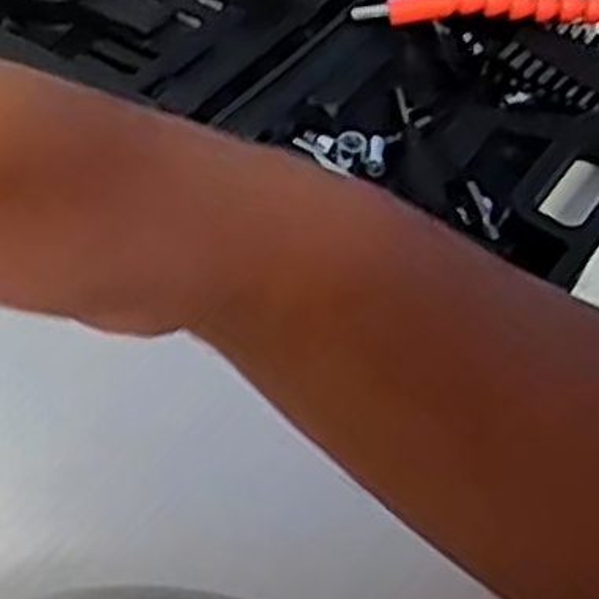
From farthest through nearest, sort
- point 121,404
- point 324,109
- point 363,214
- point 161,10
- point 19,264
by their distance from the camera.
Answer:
point 161,10
point 324,109
point 121,404
point 363,214
point 19,264

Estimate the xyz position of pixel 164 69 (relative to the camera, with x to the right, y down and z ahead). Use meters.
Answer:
(-0.067, -0.114, 0.557)

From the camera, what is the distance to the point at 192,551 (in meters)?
0.387

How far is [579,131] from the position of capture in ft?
1.782

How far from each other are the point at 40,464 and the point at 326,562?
0.105 m

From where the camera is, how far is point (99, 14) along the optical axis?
58.1 centimetres

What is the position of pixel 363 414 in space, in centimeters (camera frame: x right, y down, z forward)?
(1.6, 2.9, 27.3)

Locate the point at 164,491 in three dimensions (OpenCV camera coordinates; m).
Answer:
(-0.048, 0.068, 0.385)

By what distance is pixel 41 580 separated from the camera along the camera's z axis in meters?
0.378

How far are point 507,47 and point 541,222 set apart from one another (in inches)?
5.16

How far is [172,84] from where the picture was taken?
54.9cm

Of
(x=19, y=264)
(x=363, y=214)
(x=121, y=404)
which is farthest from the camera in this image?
(x=121, y=404)

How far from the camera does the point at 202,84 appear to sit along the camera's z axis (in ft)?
1.818

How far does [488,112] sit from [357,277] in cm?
33.2

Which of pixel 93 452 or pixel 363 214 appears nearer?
pixel 363 214

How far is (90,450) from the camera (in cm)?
38.2

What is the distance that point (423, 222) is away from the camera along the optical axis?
27.1 cm

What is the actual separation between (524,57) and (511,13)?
2.5 centimetres

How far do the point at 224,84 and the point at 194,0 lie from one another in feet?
0.248

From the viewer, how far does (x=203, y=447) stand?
0.383 metres

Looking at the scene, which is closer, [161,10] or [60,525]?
[60,525]

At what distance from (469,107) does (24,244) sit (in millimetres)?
395
